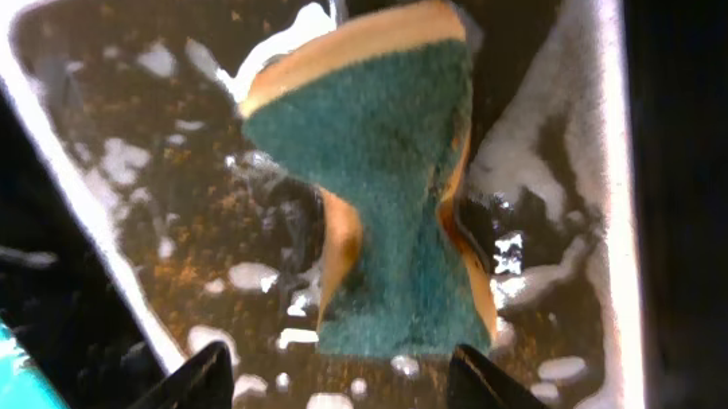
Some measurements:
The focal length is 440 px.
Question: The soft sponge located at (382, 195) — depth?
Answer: Roughly 10.6 cm from the viewpoint.

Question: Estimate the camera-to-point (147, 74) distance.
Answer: 12.4 cm.

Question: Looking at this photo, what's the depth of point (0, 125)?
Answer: I'd say 12.0 cm.

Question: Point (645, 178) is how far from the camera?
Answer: 12.9 cm, roughly.

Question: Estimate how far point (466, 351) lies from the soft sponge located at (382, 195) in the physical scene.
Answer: Around 4.0 cm.

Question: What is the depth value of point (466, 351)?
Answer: Around 8.8 cm.

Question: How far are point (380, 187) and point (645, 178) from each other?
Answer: The distance is about 8.0 cm.

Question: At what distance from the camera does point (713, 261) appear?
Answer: 11.6 cm or so.

